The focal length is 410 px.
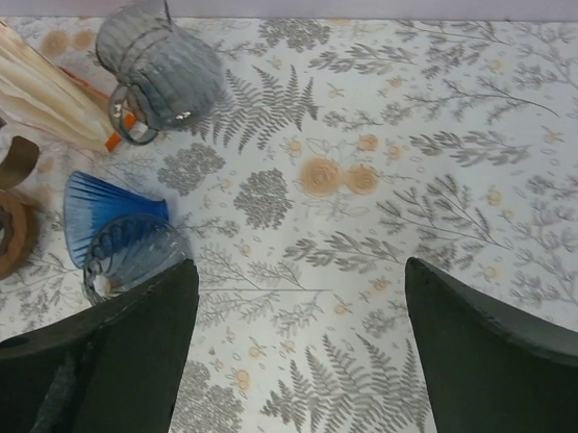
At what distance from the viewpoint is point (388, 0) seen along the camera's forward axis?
1.320 ft

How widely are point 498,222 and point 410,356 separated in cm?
14.2

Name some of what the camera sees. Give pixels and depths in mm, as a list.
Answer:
- dripper (114, 214): 379 mm
- filters (29, 88): 394 mm
- carafe (166, 62): 377 mm

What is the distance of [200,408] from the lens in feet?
1.23

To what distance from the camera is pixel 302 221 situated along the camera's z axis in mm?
395

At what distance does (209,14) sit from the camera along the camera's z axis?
0.47m

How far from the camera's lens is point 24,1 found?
1.675 feet

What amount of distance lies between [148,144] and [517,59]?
1.275ft

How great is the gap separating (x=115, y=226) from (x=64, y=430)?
318mm

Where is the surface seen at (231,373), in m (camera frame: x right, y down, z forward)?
(-0.053, 0.145, 0.377)

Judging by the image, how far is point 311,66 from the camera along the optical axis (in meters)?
0.43

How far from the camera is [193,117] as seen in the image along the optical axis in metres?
0.43

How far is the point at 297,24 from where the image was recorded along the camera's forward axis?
17.64 inches

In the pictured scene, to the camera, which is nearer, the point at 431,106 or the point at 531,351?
the point at 531,351

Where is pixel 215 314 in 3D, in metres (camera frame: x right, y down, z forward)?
(-0.071, 0.094, 0.393)

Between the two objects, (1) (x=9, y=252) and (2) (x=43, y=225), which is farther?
(2) (x=43, y=225)

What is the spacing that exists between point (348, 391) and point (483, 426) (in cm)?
28.8

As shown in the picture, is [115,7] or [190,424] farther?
[115,7]
